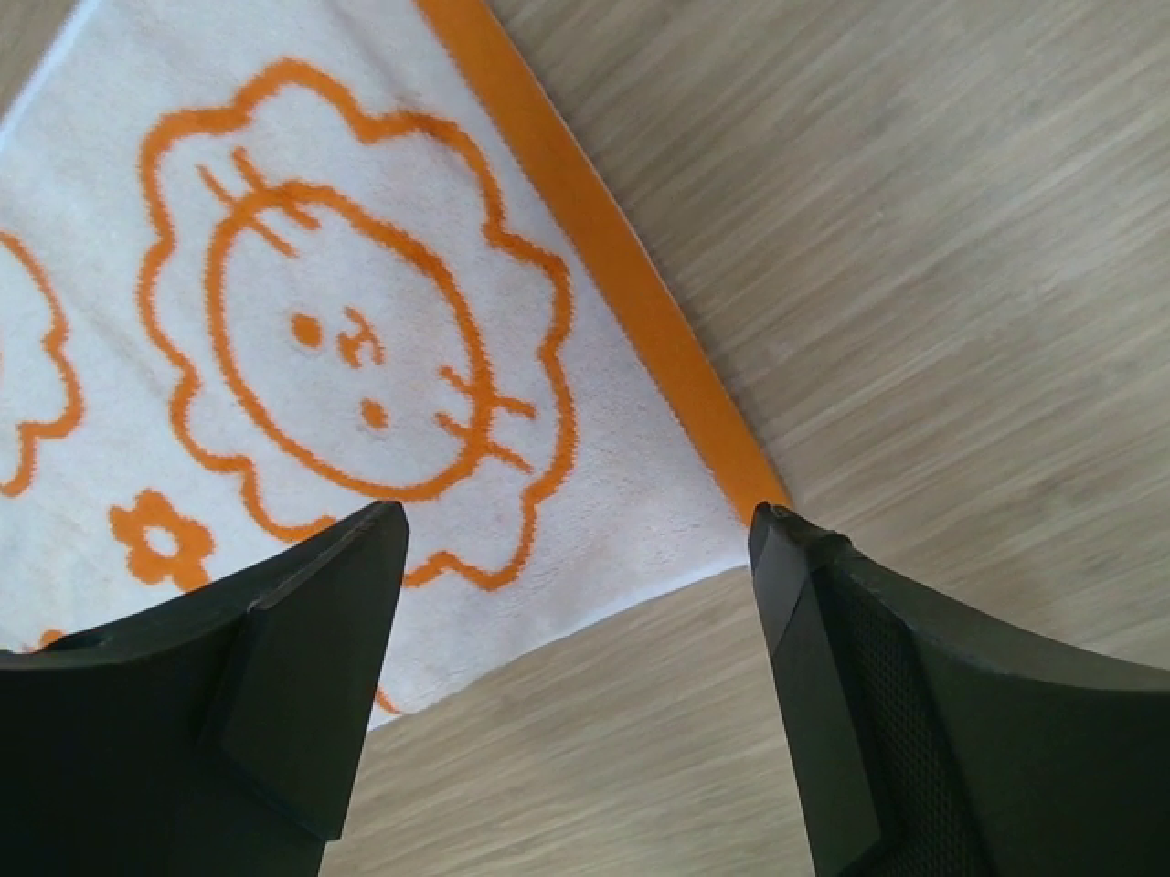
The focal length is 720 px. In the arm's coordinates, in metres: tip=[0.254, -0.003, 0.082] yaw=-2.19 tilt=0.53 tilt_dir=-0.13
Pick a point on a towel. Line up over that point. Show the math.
Towel: at (322, 273)
Going straight down, the gripper lands at: (638, 412)
Error right in the picture ≈ -0.099 m
Error up in the picture ≈ 0.035 m
Picture right, in the arm's axes = (cos(yaw), sin(yaw)) = (cos(-2.19), sin(-2.19)) = (-0.580, -0.814)
Picture up, in the arm's axes = (-sin(yaw), cos(yaw)) = (0.814, -0.580)
Move = error right · picture right + error up · picture up = -0.099 · (-0.580, -0.814) + 0.035 · (0.814, -0.580) = (0.086, 0.060) m
Goal = tip + move = (0.254, -0.003) + (0.086, 0.060) = (0.340, 0.057) m
Distance to move = √(0.086² + 0.060²) = 0.105 m
Lined up already (within 0.02 m)? 0.105 ≥ 0.02, so no
